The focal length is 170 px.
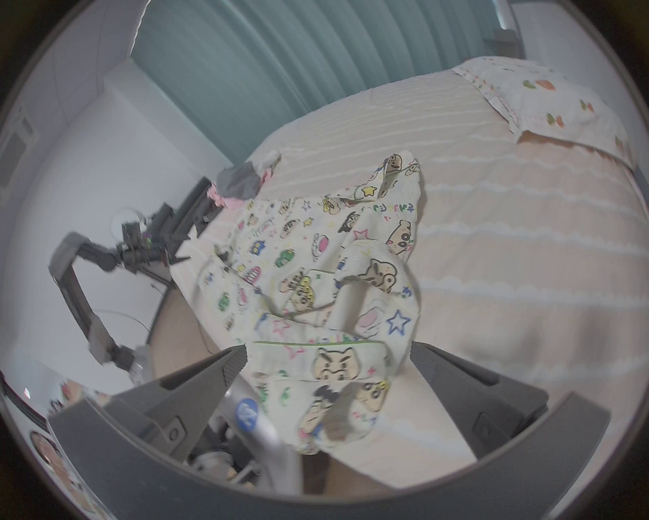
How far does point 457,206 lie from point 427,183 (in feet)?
0.22

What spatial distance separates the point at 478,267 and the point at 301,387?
8.76 inches

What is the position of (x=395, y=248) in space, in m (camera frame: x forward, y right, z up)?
(0.210, 0.089, 0.014)

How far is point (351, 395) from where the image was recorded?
15.6 cm

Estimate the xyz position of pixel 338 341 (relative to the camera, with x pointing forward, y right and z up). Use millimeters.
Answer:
(174, 15, -85)

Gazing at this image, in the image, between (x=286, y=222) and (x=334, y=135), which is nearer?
(x=286, y=222)

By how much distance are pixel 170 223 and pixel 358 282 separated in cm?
268.3

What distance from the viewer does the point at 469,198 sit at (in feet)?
0.62

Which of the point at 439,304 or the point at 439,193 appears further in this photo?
the point at 439,193

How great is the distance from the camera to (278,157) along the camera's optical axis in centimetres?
69.3

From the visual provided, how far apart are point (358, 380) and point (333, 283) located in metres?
0.11

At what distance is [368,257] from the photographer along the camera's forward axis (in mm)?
192

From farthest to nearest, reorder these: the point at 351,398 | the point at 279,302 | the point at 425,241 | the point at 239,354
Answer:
1. the point at 279,302
2. the point at 425,241
3. the point at 351,398
4. the point at 239,354

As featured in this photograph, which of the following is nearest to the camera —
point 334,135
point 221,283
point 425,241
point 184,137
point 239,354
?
point 239,354

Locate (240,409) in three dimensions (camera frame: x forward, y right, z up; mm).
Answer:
(387, -246, -436)

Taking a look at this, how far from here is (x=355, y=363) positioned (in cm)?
15.0

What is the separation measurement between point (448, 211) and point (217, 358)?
27.6 cm

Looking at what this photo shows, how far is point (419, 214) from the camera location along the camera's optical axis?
0.733ft

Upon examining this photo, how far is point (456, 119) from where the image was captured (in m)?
0.28

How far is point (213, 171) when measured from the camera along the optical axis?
2.17 m

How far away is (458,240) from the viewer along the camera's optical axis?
0.581ft

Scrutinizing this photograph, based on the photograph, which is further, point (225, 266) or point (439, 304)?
point (225, 266)

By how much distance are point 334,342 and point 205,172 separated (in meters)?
2.94
